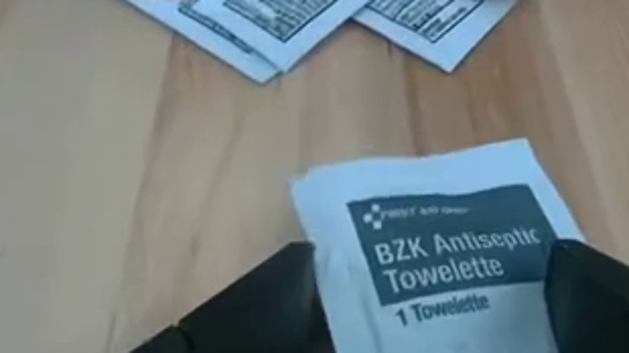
[request] At what distance from the camera does the white antiseptic towelette packet seen at <433, 307> appear? Answer in a sentence.
[reply] In this image, the depth of the white antiseptic towelette packet seen at <433, 307> is roughly 10.6 cm.
[request] Is point <587, 33> more remote from the camera than point <291, 234>?
[reply] yep
[request] Depth of point <94, 335> from the viewer? Tell me briefly.
[reply] The photo places point <94, 335> at a depth of 11.6 cm.
[request] Which sits closer to the camera, point <106, 49> or point <601, 260>, in this frame? Answer in a sentence.
[reply] Of point <106, 49> and point <601, 260>, nearest the camera position is point <601, 260>.
